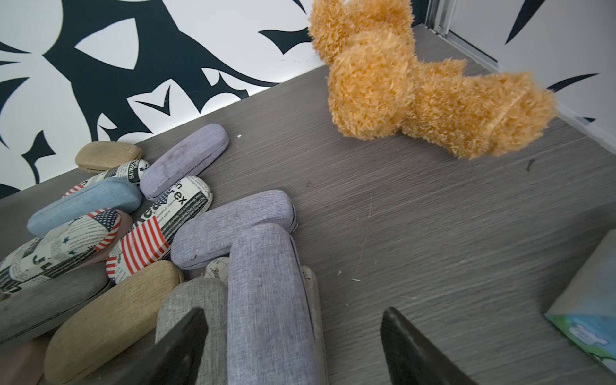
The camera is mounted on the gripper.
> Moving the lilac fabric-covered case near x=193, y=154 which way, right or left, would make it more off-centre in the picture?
left
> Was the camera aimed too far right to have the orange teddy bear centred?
no
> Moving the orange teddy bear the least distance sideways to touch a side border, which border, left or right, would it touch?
right
